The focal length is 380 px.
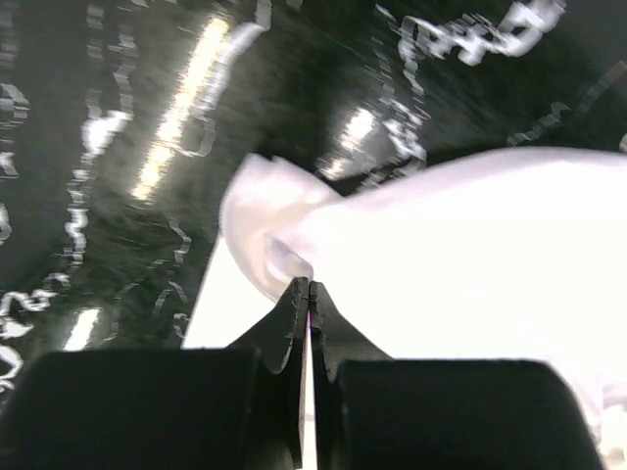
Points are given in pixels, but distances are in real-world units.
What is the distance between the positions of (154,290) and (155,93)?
11.6 cm

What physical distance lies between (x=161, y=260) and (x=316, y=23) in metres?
0.148

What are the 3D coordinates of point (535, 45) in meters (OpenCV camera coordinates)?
(0.096, -0.084, 0.164)

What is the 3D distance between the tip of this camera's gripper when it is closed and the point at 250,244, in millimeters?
64

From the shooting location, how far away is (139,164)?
18.7cm

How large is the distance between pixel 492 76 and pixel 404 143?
48 millimetres

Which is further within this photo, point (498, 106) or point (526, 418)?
point (498, 106)

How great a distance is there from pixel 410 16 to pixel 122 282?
8.10 inches

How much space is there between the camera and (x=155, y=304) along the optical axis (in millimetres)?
235

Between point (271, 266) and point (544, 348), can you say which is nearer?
point (271, 266)

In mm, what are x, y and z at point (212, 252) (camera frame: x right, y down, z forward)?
(-58, 8, 216)

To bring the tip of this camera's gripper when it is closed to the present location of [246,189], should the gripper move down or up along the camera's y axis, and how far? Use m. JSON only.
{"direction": "up", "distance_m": 0.044}

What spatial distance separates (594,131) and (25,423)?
23.3 cm

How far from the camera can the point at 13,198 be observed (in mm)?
195

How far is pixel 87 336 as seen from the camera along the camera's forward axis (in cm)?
24.8

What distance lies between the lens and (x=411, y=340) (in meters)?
0.246

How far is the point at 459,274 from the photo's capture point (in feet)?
0.716

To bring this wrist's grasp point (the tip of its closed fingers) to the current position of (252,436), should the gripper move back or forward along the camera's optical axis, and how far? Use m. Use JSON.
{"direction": "back", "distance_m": 0.112}

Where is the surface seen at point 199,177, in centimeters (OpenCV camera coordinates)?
(-5.8, -3.1, 19.2)

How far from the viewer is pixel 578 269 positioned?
21.7cm

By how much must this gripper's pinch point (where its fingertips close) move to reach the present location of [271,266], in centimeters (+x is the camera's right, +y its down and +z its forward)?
(-2.1, -0.4, 5.8)

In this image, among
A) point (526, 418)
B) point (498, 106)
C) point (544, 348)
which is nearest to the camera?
point (526, 418)

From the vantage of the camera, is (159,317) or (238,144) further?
(159,317)

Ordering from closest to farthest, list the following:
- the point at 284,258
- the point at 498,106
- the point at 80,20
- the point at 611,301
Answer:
the point at 80,20, the point at 498,106, the point at 284,258, the point at 611,301

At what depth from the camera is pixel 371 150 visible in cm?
18.7

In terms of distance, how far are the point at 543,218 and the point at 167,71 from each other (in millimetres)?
198

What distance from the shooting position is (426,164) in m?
0.192
